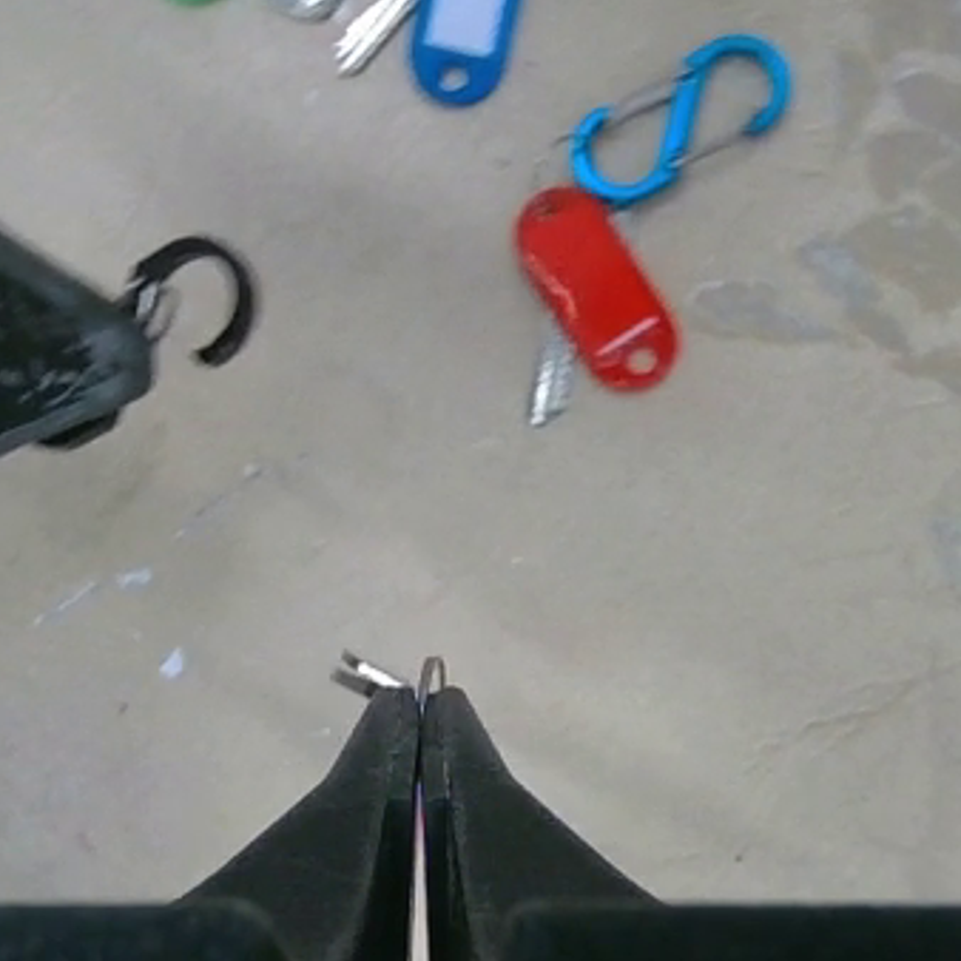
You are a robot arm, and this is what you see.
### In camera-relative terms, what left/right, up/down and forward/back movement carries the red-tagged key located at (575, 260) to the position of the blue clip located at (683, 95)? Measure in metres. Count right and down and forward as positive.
0.024, -0.036, -0.002

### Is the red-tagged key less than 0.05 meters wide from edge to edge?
yes

